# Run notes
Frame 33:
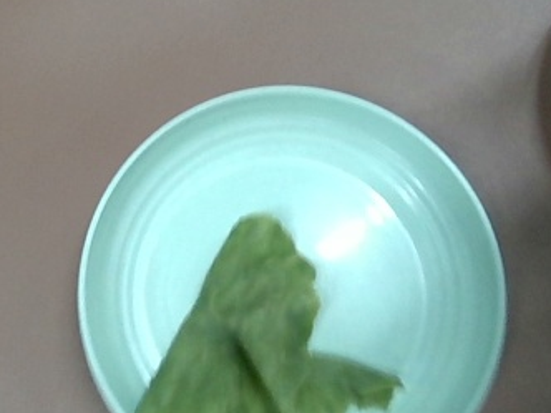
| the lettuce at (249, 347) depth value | 0.298 metres |
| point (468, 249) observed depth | 0.321 metres |
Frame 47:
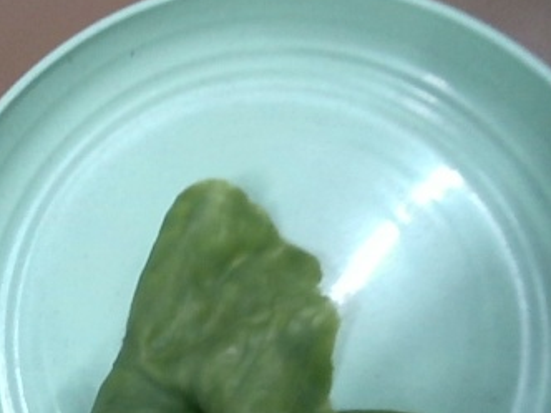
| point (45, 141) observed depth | 0.192 metres |
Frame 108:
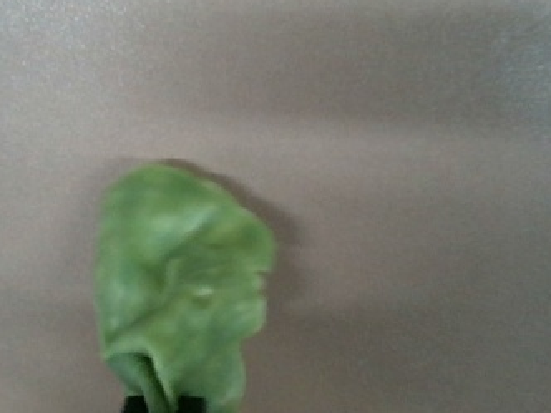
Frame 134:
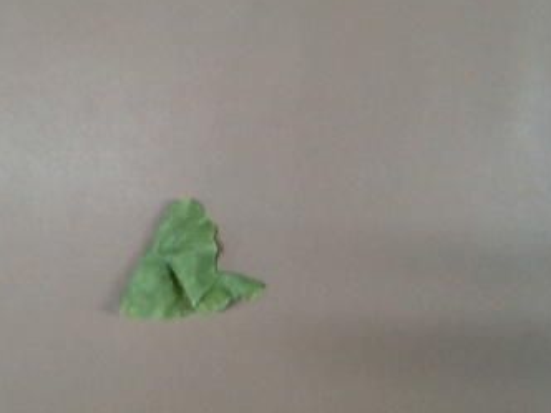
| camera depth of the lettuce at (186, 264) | 0.547 metres |
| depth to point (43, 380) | 0.560 metres |
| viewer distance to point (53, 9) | 0.561 metres |
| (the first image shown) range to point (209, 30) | 0.363 metres |
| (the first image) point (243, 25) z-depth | 0.365 metres |
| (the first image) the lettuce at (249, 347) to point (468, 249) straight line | 0.116 metres |
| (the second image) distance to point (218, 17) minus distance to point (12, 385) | 0.030 metres |
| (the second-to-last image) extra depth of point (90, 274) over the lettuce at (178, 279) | 0.027 metres |
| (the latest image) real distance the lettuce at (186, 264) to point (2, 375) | 0.200 metres |
